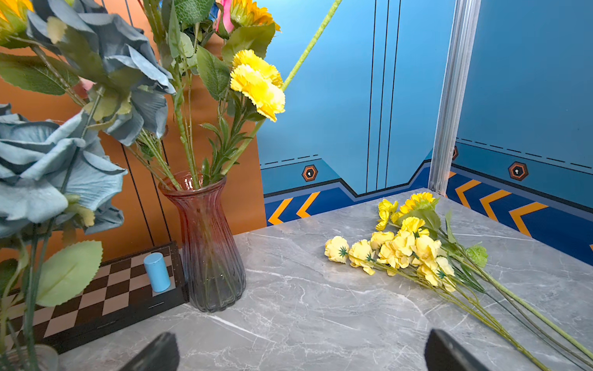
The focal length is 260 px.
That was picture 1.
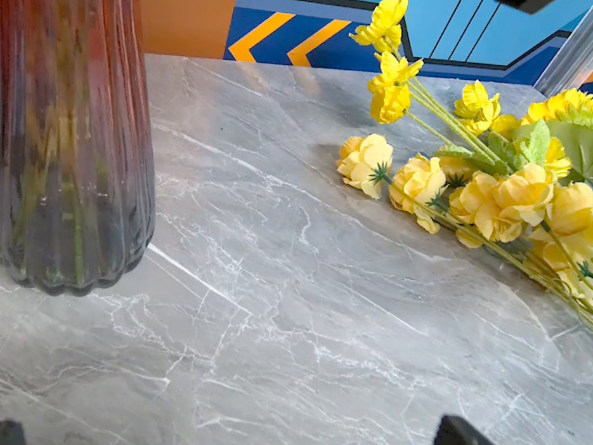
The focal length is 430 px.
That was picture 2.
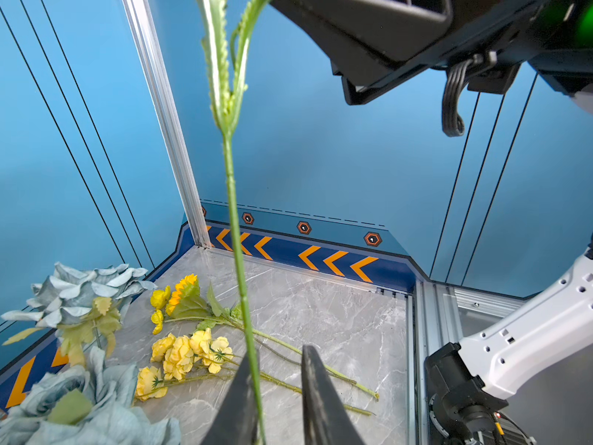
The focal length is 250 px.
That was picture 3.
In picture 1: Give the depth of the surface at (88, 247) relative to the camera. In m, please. 0.204
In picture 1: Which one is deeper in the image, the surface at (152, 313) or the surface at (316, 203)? surface at (316, 203)
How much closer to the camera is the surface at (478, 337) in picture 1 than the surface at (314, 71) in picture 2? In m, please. 0.190
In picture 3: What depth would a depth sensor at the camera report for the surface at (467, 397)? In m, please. 0.347
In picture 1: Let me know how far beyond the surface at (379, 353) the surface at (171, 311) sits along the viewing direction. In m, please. 0.094
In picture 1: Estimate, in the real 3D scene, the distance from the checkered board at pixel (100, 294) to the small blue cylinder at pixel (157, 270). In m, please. 0.115
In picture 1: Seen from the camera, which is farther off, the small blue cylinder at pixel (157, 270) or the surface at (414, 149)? surface at (414, 149)
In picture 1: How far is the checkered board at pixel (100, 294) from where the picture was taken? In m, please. 0.449
